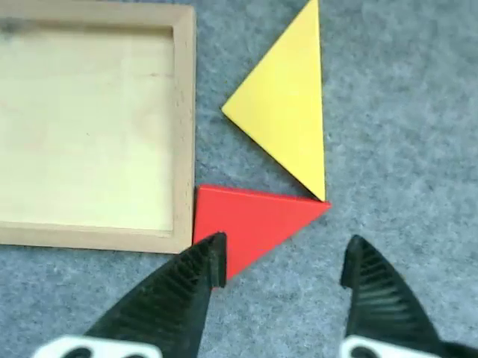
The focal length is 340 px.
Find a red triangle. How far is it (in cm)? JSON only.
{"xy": [258, 220], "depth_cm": 17.6}
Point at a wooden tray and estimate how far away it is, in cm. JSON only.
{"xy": [98, 74], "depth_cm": 17.1}
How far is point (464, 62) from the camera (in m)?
0.17
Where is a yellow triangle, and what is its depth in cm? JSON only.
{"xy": [276, 104], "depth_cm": 16.6}
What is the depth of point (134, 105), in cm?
17.3
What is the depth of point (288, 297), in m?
0.19
